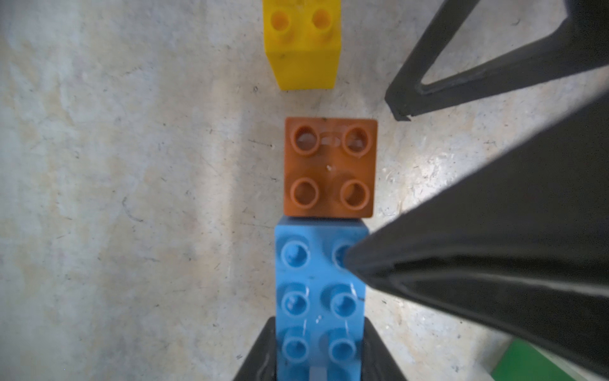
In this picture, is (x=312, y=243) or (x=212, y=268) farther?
(x=212, y=268)

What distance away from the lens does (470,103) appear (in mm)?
119

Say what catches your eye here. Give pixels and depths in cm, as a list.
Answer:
- light blue brick (320, 280): 6.6 cm
- orange-brown brick (330, 168): 6.4 cm

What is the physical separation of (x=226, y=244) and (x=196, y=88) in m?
0.085

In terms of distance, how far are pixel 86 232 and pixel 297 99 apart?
5.72 inches

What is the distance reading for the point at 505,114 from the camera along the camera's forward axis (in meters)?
0.120

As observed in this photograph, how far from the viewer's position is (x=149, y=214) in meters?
0.125

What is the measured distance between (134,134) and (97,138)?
0.84 inches

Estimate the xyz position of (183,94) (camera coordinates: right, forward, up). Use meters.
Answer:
(-0.071, 0.118, 0.055)

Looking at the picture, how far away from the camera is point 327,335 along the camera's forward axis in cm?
6.7

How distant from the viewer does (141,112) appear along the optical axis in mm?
119

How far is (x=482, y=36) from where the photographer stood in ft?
0.379

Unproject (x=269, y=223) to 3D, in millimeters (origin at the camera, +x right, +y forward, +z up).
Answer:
(-24, 126, -13)

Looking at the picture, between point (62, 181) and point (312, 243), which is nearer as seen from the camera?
point (312, 243)

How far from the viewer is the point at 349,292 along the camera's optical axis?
6.4cm

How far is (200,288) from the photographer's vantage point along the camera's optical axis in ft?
0.427

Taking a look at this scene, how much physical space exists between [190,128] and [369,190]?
10.9cm
